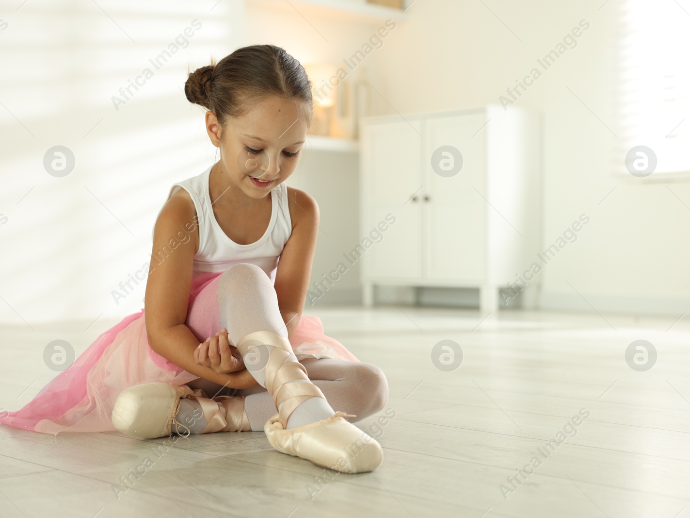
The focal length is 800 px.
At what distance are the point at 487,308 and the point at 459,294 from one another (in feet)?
1.63

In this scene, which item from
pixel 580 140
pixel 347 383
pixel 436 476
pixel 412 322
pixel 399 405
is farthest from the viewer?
pixel 580 140

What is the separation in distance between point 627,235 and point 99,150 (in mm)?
2629

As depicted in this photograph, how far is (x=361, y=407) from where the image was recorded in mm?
1289

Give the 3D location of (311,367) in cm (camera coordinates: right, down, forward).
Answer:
(-6, 18, 134)

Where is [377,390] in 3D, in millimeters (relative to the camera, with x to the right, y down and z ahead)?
(52, 213, 1300)

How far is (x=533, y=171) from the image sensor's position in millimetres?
4384

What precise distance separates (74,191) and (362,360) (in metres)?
2.15

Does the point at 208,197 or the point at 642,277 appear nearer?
the point at 208,197

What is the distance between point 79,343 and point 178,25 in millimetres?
2066

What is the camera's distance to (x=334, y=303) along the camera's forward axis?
4.84 metres

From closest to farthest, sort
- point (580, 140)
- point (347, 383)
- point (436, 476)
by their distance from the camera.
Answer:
point (436, 476) → point (347, 383) → point (580, 140)

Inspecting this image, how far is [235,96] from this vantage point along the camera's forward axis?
51.3 inches

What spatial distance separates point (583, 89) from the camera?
4171 millimetres

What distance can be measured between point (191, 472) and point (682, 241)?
331cm

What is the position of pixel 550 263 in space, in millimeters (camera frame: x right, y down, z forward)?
(1113, 24, 4348)

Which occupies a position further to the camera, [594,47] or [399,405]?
[594,47]

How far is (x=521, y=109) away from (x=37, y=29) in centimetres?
244

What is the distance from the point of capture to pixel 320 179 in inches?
192

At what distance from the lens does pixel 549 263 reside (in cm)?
435

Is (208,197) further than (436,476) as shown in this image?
Yes

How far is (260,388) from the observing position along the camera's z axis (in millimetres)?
1362

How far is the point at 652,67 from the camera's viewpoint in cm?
391
